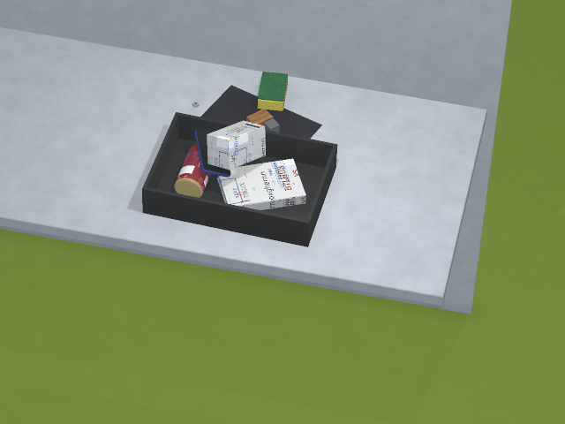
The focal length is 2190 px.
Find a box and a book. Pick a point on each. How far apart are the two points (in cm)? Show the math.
Box: at (236, 145), depth ≈ 483.5 cm
Book: at (263, 185), depth ≈ 491.0 cm
Offset across the image ≈ 10.7 cm
Depth offset = 491.0 − 483.5 = 7.5 cm
Total distance = √(offset across the image² + depth offset²) = √(10.7² + 7.5²) = 13.1 cm
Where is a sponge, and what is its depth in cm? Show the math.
Position in the image: (272, 91)
Opposite edges: (259, 89), (285, 92)
Size in the image = √((285 − 259)² + (92 − 89)²) = 26 px
Real size ≈ 6.2 cm
Depth = focal length × real size ÷ size in the image = 2190 × 6.2 ÷ 26 = 522.2 cm
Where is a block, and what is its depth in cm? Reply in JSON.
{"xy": [259, 117], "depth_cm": 507.7}
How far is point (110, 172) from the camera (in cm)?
496.7
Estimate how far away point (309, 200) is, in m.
4.916
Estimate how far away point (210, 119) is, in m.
4.989
